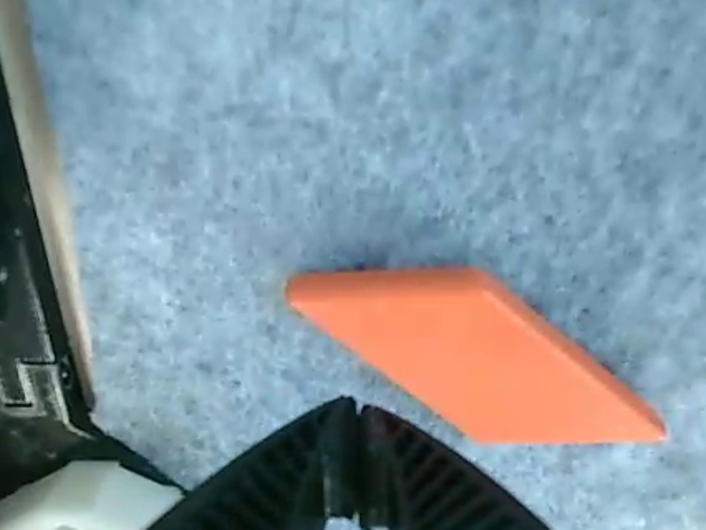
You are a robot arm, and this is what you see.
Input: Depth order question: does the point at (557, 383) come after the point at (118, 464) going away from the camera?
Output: Nope.
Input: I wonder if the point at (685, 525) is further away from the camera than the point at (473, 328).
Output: Yep.
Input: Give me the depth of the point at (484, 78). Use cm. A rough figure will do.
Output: 12
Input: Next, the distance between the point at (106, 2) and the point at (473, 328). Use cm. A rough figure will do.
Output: 8
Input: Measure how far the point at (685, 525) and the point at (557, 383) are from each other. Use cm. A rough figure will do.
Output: 5
